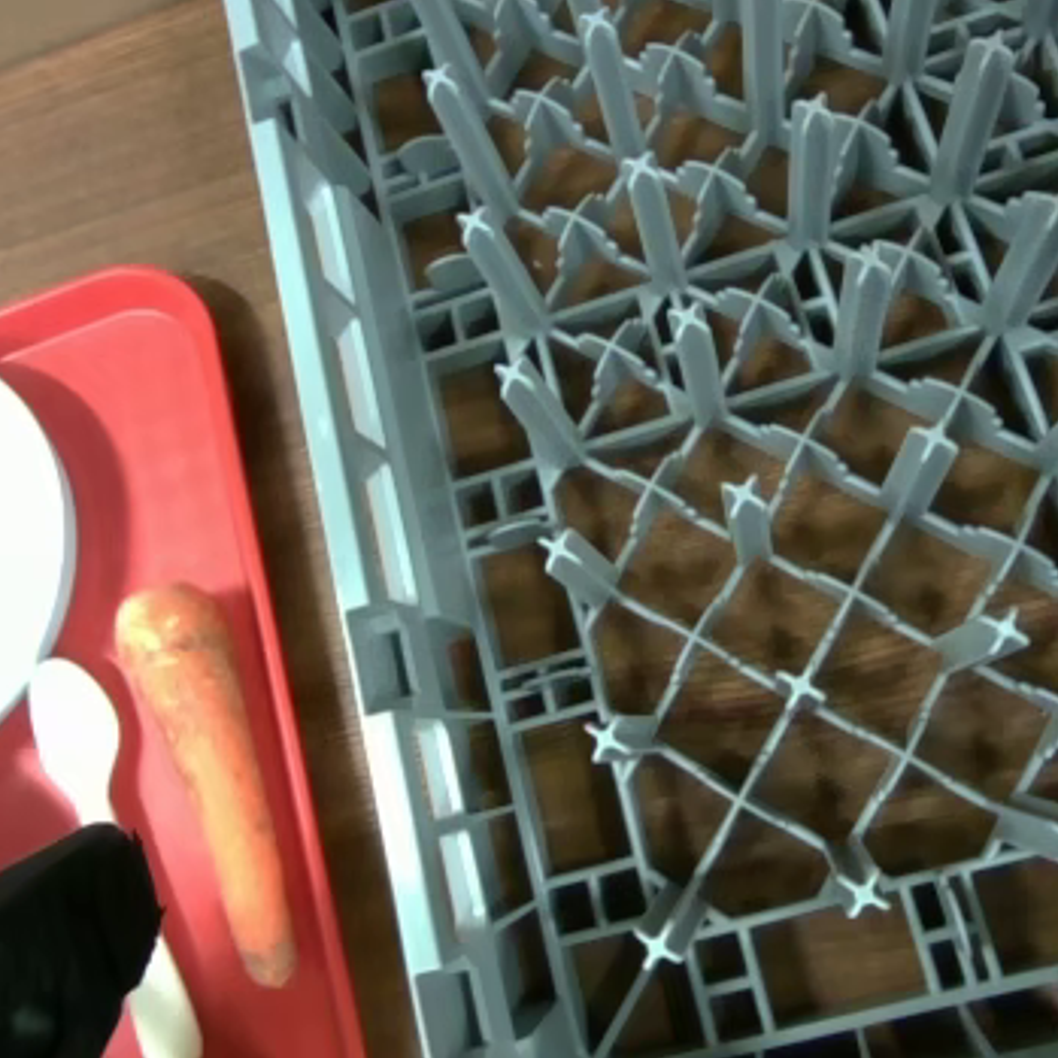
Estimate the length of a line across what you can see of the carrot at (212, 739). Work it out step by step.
Actual size ≈ 13.2 cm
Edges: (150, 588), (293, 936)
Size in pixels = sqrt((293 - 150)^2 + (936 - 588)^2) = 376 px
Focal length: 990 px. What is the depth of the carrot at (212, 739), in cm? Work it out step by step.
Depth = focal length * actual size / size in pixels = 990 * 13.2 / 376 = 34.8 cm
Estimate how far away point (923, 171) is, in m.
0.358
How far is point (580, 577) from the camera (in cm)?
29.0
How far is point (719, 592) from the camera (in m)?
0.339
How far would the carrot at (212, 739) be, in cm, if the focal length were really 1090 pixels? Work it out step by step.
Depth = focal length * actual size / size in pixels = 1090 * 13.2 / 376 = 38.3 cm
